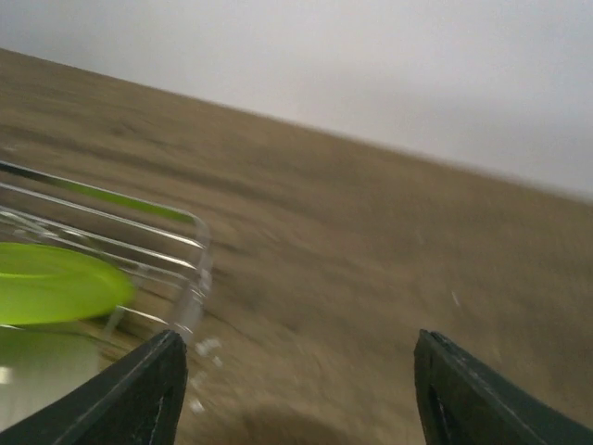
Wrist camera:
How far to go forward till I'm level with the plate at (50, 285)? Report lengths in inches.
about 4.7 inches
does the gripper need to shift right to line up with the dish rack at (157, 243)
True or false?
false
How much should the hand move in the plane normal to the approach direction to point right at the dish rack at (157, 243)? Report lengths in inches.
5.6 inches left, 4.0 inches down
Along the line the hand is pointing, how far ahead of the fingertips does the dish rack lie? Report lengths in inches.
about 9.7 inches
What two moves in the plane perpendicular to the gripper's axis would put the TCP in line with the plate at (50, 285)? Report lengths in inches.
6.4 inches left, 2.5 inches down
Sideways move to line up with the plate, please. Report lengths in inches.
6.4 inches left
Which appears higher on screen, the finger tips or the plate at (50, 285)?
the plate at (50, 285)
